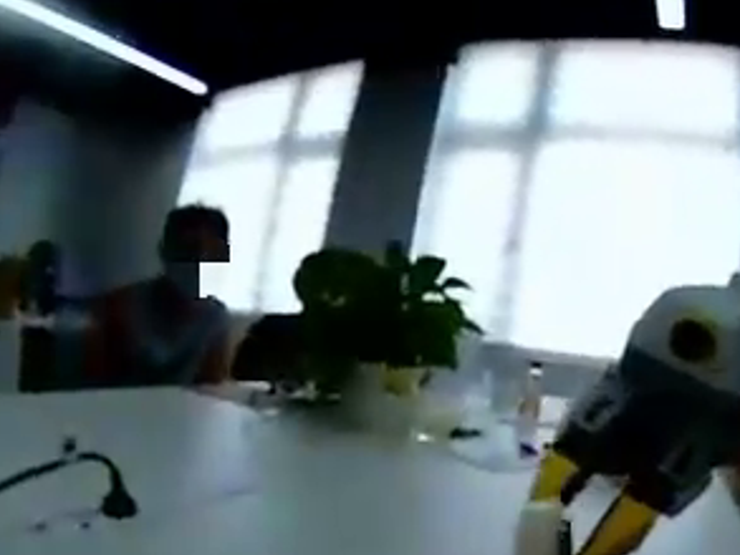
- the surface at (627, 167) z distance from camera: 94 in
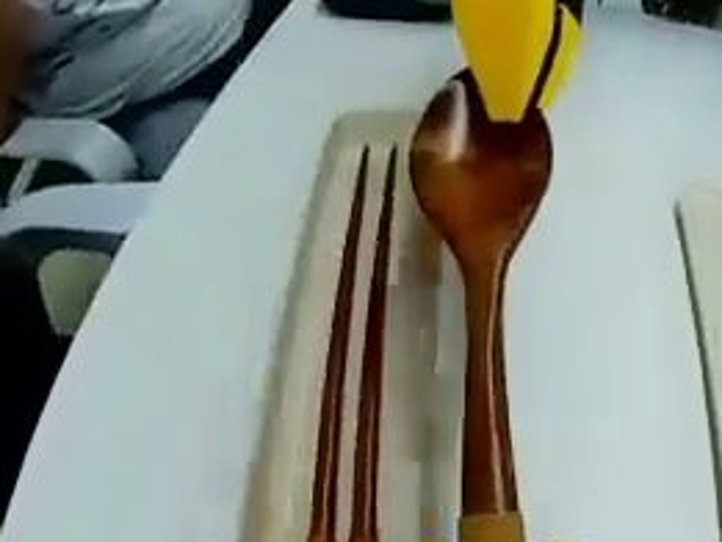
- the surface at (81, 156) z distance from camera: 19 in
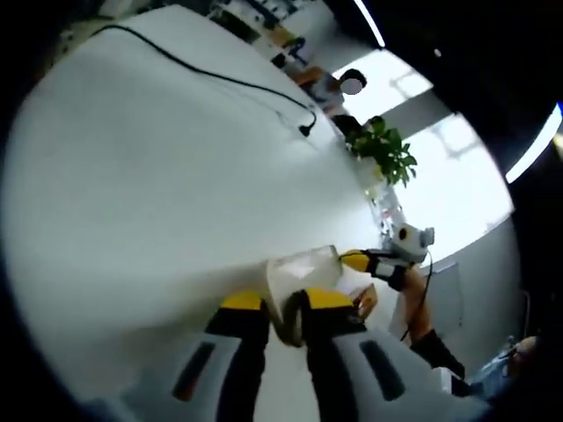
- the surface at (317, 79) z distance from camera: 49 in
